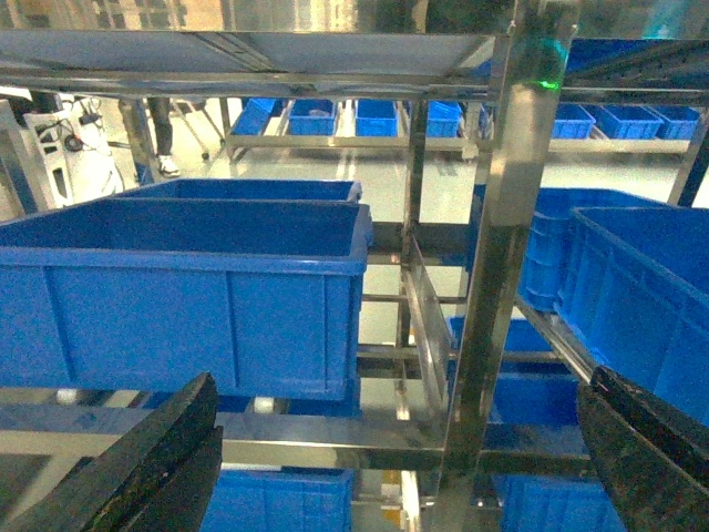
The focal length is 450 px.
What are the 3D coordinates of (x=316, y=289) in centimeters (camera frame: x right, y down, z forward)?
(-5.0, 1.3, 45.5)

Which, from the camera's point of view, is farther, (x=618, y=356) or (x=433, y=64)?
(x=618, y=356)

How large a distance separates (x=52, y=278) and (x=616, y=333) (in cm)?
64.3

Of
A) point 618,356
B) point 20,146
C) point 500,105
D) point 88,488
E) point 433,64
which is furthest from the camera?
point 20,146

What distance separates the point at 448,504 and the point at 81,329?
17.81 inches

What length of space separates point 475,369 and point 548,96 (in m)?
0.229

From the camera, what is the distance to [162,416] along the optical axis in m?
0.085

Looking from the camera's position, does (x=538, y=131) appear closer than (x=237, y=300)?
Yes

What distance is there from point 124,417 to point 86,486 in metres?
0.496

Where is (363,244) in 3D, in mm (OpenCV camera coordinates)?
(-2, -37, 504)

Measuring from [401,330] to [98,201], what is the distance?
0.810 meters

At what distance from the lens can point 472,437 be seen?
44.0cm

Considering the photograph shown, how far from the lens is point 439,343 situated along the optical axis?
2.125 feet

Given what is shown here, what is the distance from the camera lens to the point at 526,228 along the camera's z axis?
0.330 meters

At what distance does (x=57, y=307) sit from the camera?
47.8 cm

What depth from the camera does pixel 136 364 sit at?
0.502 m

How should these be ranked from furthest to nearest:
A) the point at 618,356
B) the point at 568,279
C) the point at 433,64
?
the point at 568,279, the point at 618,356, the point at 433,64

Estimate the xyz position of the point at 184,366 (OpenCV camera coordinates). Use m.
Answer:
(-0.202, 0.099, 0.499)

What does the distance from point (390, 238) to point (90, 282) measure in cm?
76.8

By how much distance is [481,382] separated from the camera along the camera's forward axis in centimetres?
40.4

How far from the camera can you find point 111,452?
76mm

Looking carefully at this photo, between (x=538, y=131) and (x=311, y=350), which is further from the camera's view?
(x=311, y=350)

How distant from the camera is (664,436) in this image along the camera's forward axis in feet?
0.254
